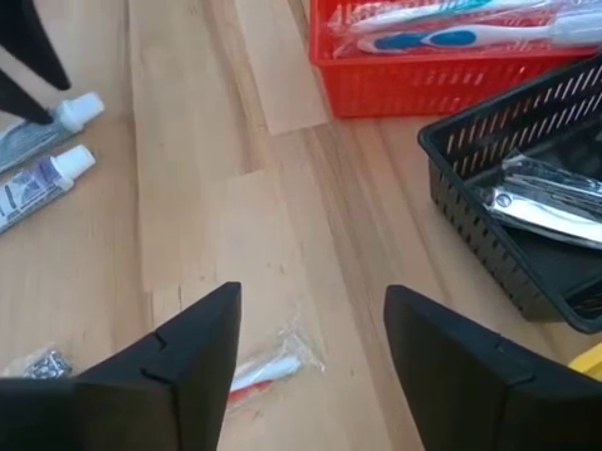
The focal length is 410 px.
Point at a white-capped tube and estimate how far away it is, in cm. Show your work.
Position in the image: (39, 184)
Opposite edges: (10, 181), (30, 213)
Size in the image = √((30 - 10)² + (213 - 181)²) = 38 px
True size ≈ 2.5 cm
Distance = focal length · true size / size in the image = 410 · 2.5 / 38 = 27.0 cm
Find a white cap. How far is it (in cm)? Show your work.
Position in the image: (76, 161)
Opposite edges: (58, 171), (92, 154)
Size in the image = √((92 - 58)² + (171 - 154)²) = 38 px
True size ≈ 2.3 cm
Distance = focal length · true size / size in the image = 410 · 2.3 / 38 = 24.8 cm
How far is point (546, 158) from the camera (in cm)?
24.5
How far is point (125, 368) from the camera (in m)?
0.06
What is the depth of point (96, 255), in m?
0.25
